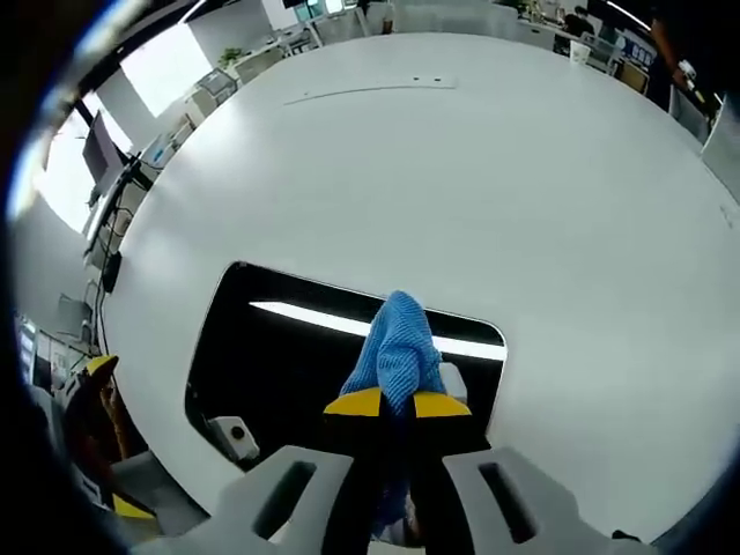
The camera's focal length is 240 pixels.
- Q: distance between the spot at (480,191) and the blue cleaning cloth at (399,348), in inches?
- Roughly 5.6 in in a straight line.
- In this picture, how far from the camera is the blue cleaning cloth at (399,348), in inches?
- Roughly 4.1 in.
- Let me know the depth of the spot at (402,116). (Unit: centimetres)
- It's about 23.9 cm away.
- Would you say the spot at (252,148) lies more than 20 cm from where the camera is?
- yes
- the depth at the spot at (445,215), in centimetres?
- About 17.1 cm.
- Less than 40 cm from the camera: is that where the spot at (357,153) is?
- yes
